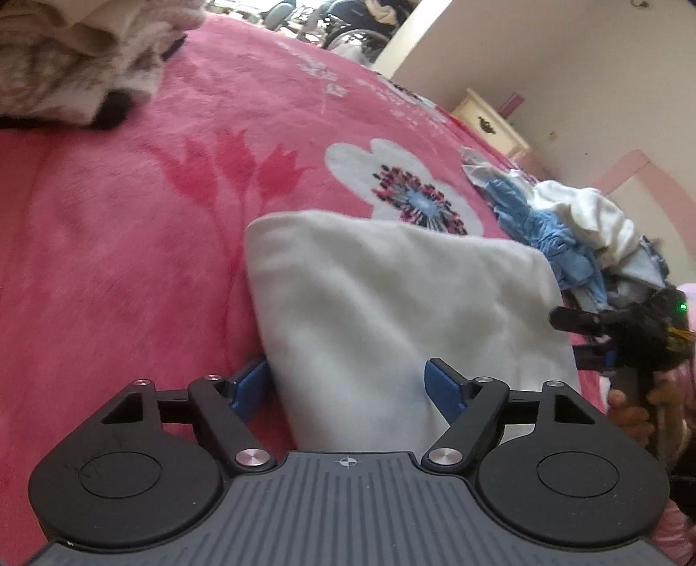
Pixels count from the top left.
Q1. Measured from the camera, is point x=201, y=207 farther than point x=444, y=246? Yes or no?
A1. no

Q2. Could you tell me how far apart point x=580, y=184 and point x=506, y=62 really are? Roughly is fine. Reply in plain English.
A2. The real-world distance between point x=580, y=184 and point x=506, y=62 is approximately 80 cm.

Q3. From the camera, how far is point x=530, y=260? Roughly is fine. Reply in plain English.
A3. By my estimate, point x=530, y=260 is 27 cm from the camera.

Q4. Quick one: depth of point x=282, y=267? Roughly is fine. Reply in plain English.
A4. The camera sees point x=282, y=267 at a depth of 16 cm.

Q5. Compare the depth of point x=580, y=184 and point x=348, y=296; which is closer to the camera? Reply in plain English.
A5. Out of point x=580, y=184 and point x=348, y=296, closest to the camera is point x=348, y=296.

